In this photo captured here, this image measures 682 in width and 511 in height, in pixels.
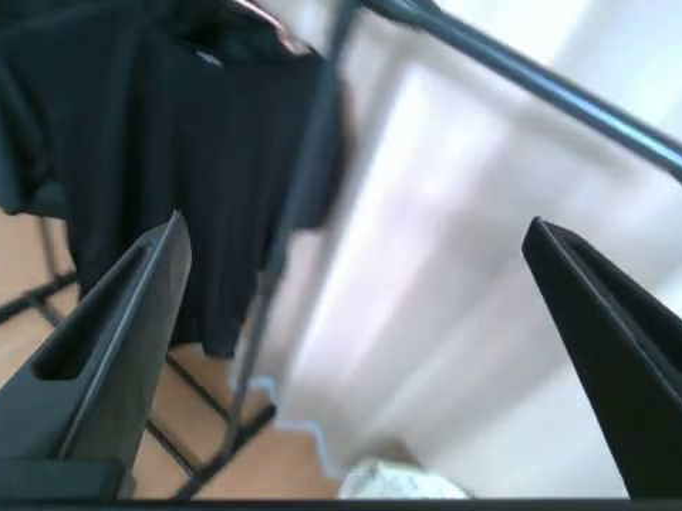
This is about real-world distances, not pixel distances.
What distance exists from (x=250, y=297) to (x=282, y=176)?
0.970ft

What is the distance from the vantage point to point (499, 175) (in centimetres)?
62.8

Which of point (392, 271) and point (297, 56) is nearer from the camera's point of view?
point (297, 56)

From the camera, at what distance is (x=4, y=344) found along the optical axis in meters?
1.188

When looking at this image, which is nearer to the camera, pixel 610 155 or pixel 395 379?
pixel 610 155

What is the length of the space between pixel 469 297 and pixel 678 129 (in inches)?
14.44

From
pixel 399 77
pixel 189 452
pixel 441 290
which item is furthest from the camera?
pixel 189 452

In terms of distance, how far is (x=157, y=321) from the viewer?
117 mm

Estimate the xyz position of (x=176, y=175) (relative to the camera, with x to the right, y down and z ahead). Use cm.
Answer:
(-26.1, -12.8, 72.1)

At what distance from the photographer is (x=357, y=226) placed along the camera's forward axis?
0.803 metres

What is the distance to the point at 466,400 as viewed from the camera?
2.856ft

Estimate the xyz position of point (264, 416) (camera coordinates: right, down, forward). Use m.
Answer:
(-0.218, 0.463, 1.307)

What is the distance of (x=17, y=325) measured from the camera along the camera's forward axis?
1.230 meters

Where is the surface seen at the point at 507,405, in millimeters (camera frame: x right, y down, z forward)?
(293, 264, 813)

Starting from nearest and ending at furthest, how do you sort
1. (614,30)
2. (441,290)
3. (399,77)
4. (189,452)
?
1. (614,30)
2. (399,77)
3. (441,290)
4. (189,452)

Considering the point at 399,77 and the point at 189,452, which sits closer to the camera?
the point at 399,77

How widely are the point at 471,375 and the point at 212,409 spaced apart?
0.760m

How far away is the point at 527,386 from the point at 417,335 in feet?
0.683

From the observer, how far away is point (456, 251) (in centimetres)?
73.2

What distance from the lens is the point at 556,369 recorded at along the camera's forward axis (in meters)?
0.715

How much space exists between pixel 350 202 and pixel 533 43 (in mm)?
366

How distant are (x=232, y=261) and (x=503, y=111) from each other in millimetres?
528

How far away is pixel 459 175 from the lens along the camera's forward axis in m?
0.663
